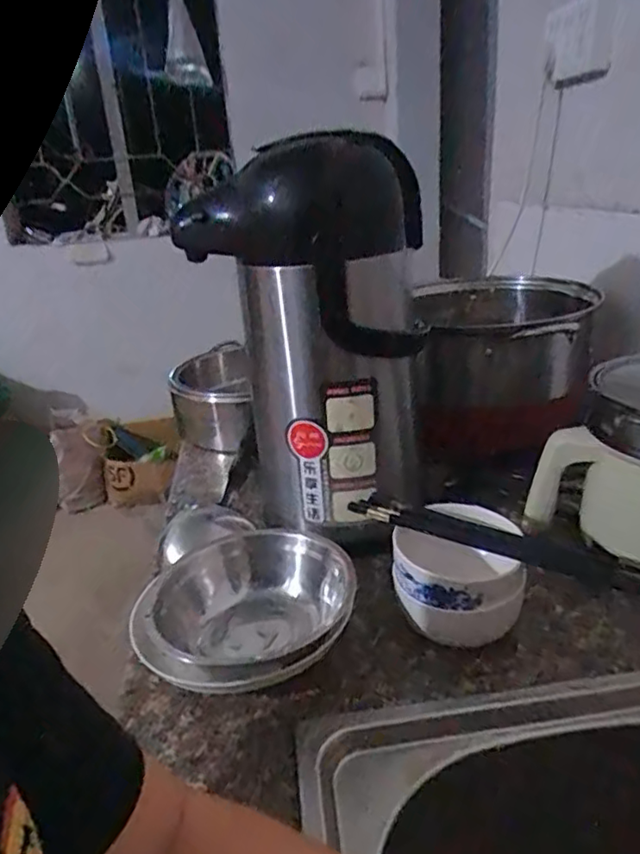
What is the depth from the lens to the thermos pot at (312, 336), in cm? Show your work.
Edge pixels: (254, 154), (381, 531)
Actual span across the view: about 38.9 cm
Span in pixels = sqrt((381 - 254)^2 + (531 - 154)^2) = 398 px
Focal length: about 610 px
Distance = focal length * actual span / span in pixels = 610 * 38.9 / 398 = 59.6 cm
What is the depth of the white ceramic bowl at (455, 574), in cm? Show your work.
Edge pixels: (459, 503), (459, 647)
Actual span across the view: about 11.7 cm
Span in pixels = 647 - 503 = 144 px
Distance = focal length * actual span / span in pixels = 610 * 11.7 / 144 = 49.6 cm
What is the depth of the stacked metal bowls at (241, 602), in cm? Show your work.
Edge pixels: (138, 660), (353, 565)
Actual span across the view: about 19.3 cm
Span in pixels = sqrt((353 - 138)^2 + (660 - 565)^2) = 235 px
Distance = focal length * actual span / span in pixels = 610 * 19.3 / 235 = 50.1 cm
